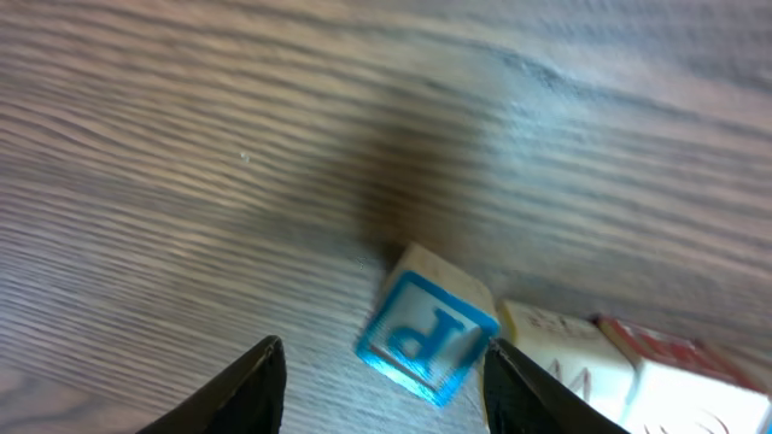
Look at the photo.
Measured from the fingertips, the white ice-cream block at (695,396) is 77 millimetres away.
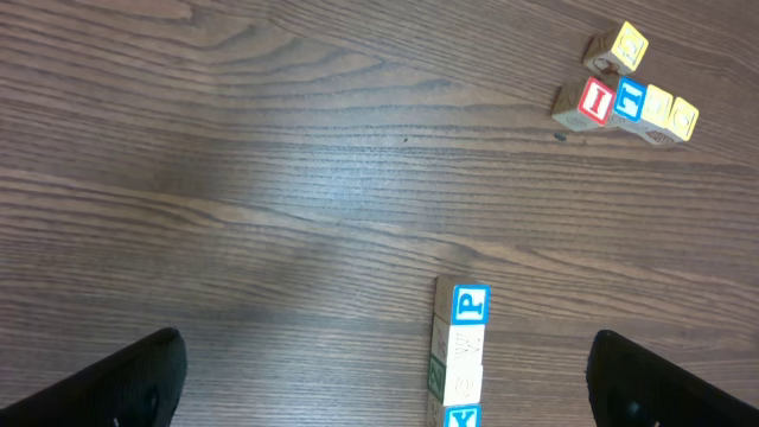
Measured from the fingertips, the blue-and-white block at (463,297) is 195 millimetres away.
